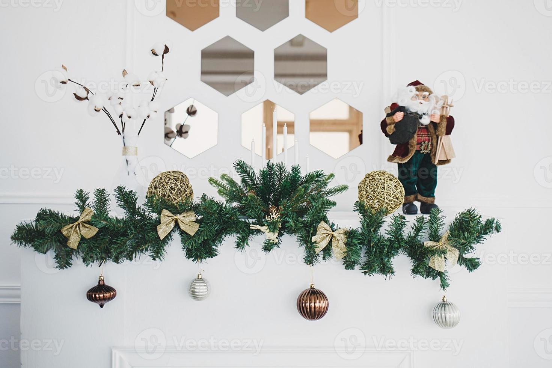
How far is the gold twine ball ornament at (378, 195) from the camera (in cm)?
90.7
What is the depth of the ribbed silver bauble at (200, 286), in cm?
89.6
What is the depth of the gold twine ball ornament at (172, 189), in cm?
92.9
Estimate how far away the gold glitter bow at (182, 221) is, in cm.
86.9
